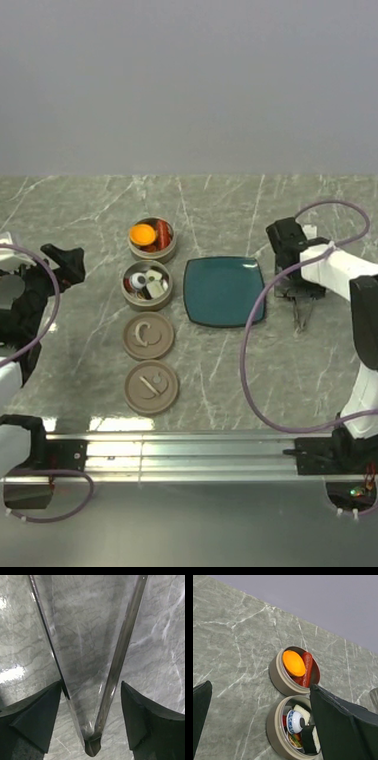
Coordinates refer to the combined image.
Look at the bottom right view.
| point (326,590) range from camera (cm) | 53.1 |
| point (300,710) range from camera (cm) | 35.7 |
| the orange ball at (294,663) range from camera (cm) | 37.7 |
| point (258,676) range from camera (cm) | 37.9 |
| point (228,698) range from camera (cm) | 31.3 |
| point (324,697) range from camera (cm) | 11.4 |
